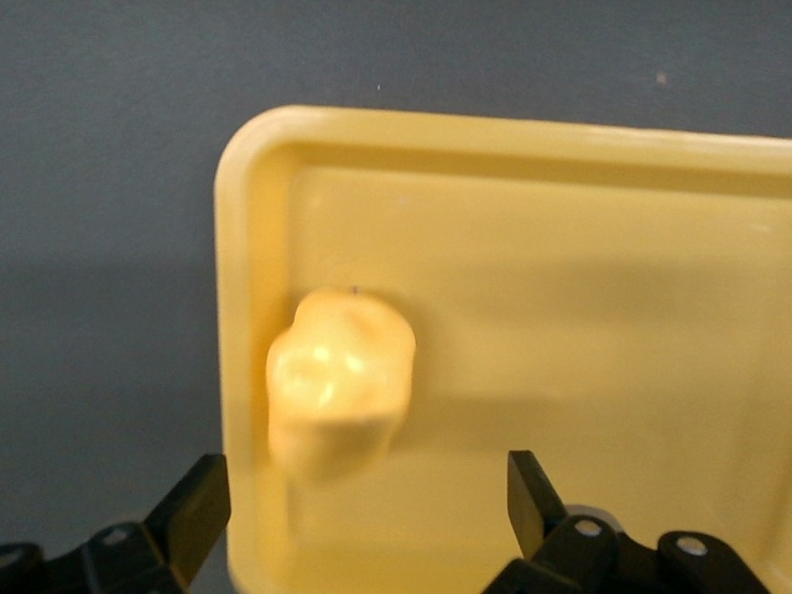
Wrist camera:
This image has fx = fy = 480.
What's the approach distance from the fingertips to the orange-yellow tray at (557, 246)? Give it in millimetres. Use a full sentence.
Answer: The approach-axis offset between the TCP and the orange-yellow tray at (557, 246) is 75 millimetres.
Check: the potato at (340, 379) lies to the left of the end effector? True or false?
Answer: true
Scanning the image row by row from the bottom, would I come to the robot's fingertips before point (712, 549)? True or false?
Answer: False.
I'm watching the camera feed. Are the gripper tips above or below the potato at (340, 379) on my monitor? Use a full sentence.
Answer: The gripper tips appear below the potato at (340, 379) in the image.
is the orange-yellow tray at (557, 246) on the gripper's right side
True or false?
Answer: true
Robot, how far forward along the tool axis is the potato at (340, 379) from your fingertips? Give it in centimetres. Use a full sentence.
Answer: Measured along the approach axis, the fingertips are short of the potato at (340, 379) by 3.8 centimetres.
